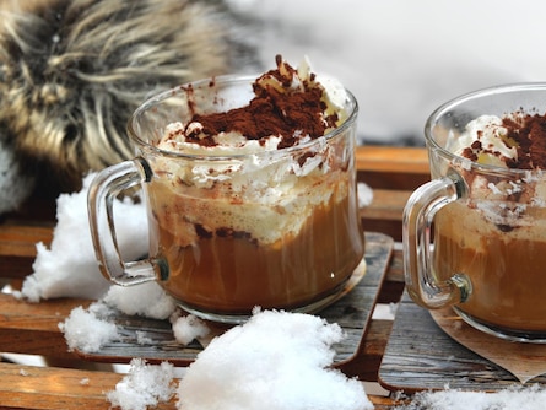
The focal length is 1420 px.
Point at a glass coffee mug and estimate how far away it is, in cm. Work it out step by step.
Position in the image: (236, 214)
Edge pixels: (93, 182), (363, 241)
Size in the image = √((363 − 93)² + (241 − 182)²) = 276 px
Physical size ≈ 10.3 cm
Distance from the camera = focal length × physical size / size in the image = 1420 × 10.3 / 276 = 53.0 cm
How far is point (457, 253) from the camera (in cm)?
51.7
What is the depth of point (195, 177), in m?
0.52
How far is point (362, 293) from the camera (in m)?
0.57
